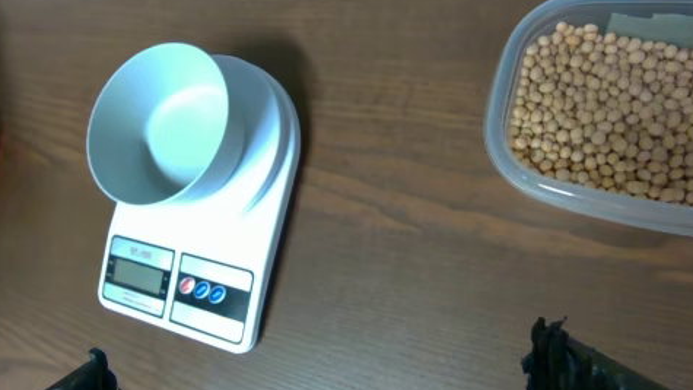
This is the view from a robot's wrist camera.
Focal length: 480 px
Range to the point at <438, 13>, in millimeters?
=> about 369 mm
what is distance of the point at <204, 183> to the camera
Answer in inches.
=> about 12.1 in
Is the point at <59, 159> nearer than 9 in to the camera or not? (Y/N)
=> N
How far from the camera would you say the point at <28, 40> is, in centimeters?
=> about 50.9 cm
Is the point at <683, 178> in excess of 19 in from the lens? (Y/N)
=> N
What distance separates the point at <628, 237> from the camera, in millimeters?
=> about 298 mm
